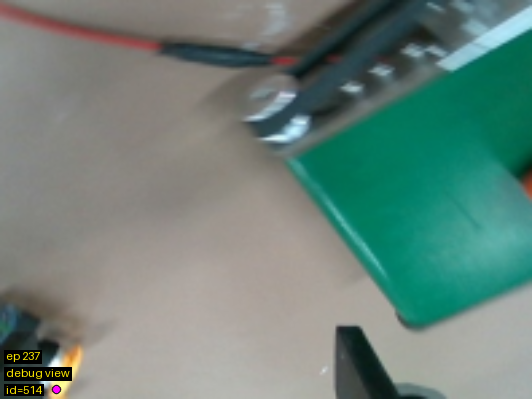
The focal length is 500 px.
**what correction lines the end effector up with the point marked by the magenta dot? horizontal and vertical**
11.0 cm left and 12.9 cm down

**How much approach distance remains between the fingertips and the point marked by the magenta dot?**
18.7 cm

